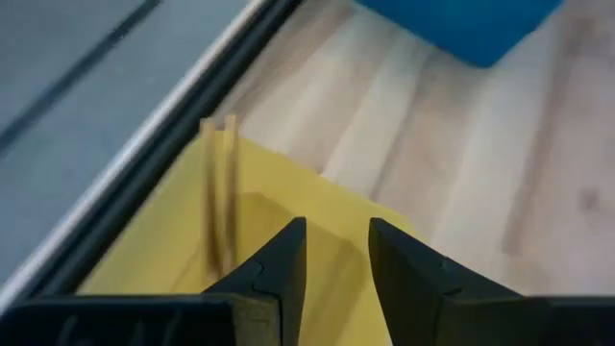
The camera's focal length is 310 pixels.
Q: What's the lateral misalignment of the yellow tray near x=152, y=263 relative to the jaws?
A: Left: 11.2 centimetres
Q: In the picture from the camera on the wrist, what's the up/down difference between the yellow tray and the gripper's direction line?
A: Down: 6.6 centimetres
